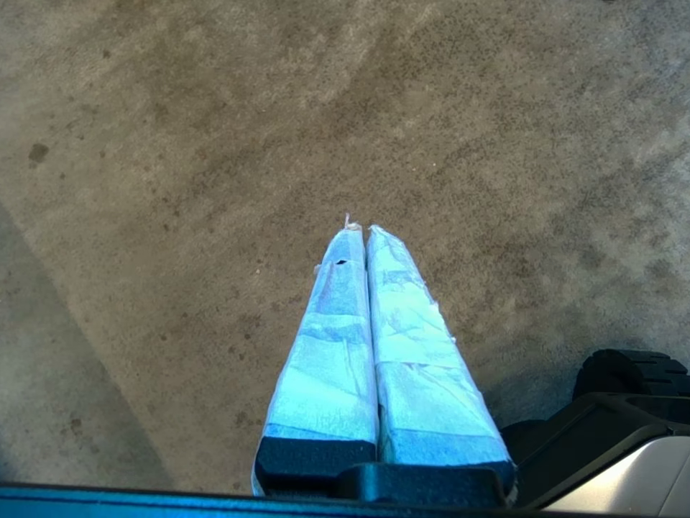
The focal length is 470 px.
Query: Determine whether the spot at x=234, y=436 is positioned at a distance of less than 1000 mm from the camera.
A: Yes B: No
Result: A
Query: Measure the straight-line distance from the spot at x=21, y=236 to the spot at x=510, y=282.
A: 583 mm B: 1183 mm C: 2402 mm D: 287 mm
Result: A
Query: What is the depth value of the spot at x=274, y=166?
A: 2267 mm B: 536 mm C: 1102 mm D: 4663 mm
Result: B
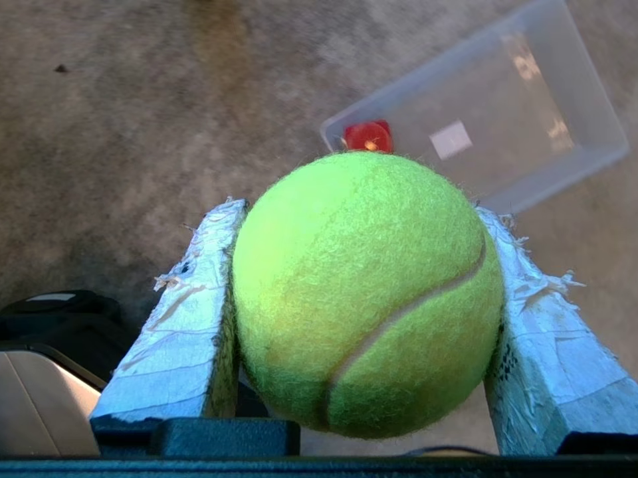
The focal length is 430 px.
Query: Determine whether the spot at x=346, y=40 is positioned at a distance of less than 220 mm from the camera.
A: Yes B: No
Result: B
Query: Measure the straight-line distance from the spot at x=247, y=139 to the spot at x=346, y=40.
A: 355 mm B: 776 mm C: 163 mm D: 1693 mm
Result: C
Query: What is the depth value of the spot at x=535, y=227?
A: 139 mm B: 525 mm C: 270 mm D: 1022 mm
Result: B
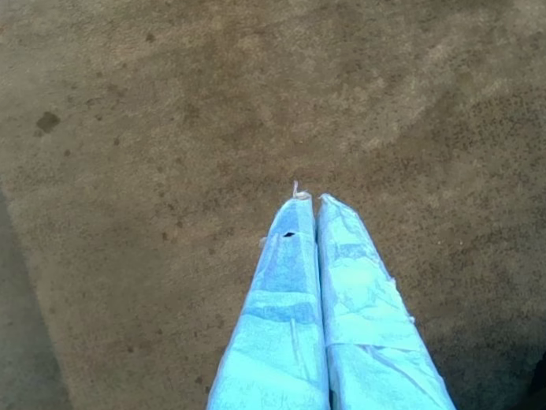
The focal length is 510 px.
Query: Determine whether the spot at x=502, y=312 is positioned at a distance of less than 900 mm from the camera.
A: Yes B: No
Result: A
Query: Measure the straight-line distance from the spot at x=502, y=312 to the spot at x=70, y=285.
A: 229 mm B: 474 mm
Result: B
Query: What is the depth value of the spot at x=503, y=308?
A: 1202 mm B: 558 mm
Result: B
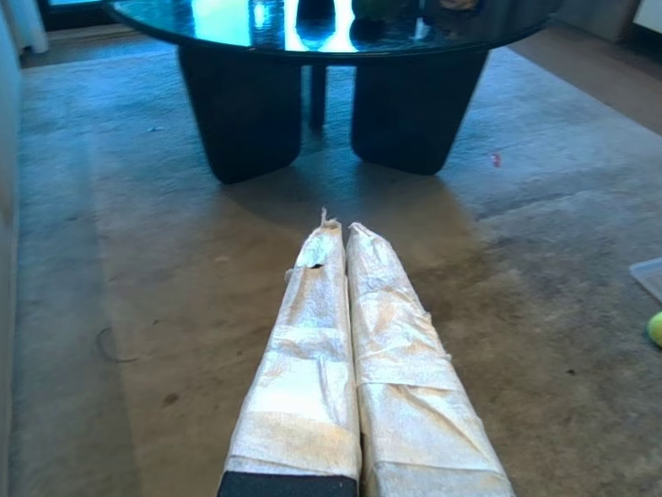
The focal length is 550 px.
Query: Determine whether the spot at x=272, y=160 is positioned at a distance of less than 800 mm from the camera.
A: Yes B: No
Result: B
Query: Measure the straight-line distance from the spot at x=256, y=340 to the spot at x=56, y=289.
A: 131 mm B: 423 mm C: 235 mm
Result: B
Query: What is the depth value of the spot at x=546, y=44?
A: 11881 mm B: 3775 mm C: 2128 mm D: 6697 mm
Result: C
